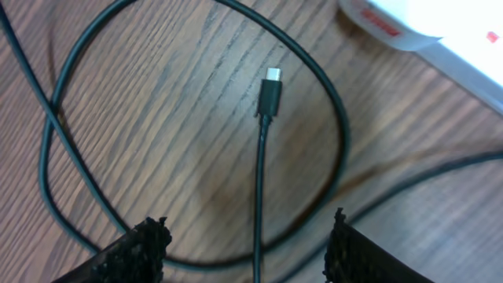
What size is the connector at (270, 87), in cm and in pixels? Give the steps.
True size ≈ 2.7 cm
Opposite edges: (266, 114), (274, 68)
Apparent size = sqrt((274 - 266)^2 + (114 - 68)^2) = 47 px
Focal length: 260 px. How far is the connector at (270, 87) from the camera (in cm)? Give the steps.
Depth = focal length * true size / apparent size = 260 * 2.7 / 47 = 14.9 cm
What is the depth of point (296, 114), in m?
0.15
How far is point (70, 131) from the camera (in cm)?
17.2
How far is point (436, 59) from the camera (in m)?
0.13
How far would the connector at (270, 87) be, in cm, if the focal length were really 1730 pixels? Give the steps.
Depth = focal length * true size / apparent size = 1730 * 2.7 / 47 = 99.4 cm
